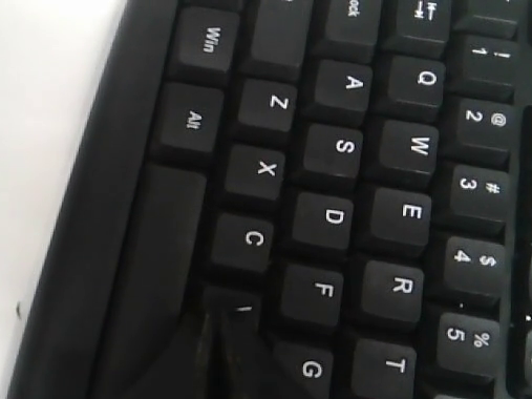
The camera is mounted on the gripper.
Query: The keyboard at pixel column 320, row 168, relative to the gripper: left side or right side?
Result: Right, I think.
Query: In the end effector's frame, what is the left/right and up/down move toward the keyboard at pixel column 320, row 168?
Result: You'd move 2.8 centimeters right and 4.1 centimeters up.
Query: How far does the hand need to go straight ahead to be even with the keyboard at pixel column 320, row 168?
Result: About 3.2 centimeters along the axis.
